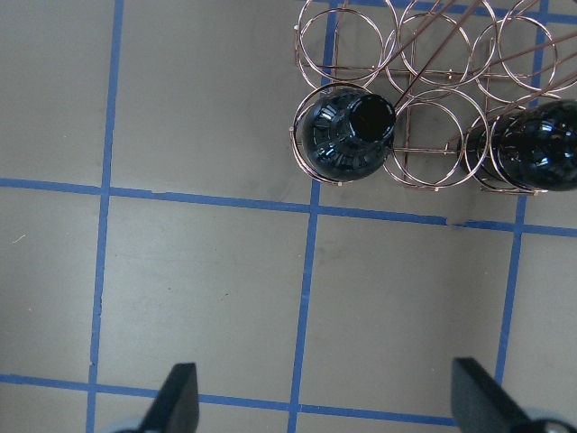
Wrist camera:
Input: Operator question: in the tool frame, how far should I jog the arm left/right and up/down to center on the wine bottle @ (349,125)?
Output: right by 2.0 cm and up by 10.2 cm
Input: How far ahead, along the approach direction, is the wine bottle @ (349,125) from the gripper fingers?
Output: ~7.8 cm
